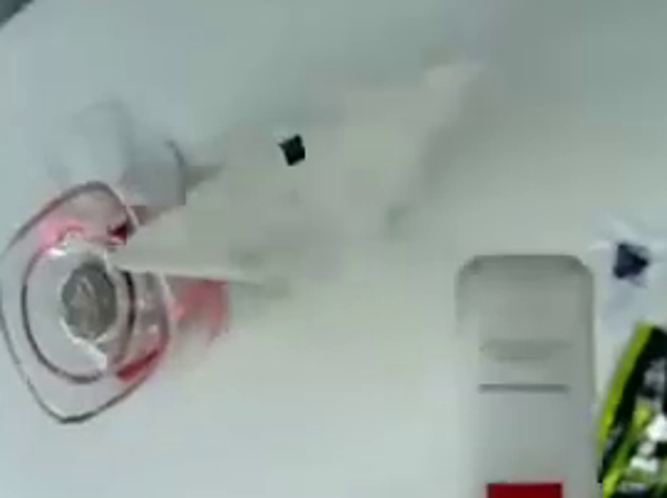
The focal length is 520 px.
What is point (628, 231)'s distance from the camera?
0.255 m

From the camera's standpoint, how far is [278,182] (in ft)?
0.853

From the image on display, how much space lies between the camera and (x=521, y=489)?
0.088 meters

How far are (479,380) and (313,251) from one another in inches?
6.55

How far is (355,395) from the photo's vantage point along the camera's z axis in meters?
0.254

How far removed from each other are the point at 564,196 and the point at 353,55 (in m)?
0.135

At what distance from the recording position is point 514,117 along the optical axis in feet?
0.855

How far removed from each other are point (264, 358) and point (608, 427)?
18.9cm

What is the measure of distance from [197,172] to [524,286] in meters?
0.201

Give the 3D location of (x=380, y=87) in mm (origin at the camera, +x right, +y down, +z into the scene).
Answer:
(20, -82, 262)

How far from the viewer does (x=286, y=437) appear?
9.98 inches

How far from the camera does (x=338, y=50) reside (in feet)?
0.865

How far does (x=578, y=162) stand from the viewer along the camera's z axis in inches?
10.18

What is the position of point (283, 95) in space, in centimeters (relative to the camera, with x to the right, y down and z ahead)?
(-2.9, -7.7, 26.3)

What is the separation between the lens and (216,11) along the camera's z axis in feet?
0.874

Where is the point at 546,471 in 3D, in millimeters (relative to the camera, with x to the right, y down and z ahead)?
(38, 42, 87)

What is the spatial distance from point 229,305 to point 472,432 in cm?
18.0

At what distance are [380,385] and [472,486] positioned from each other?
162 millimetres
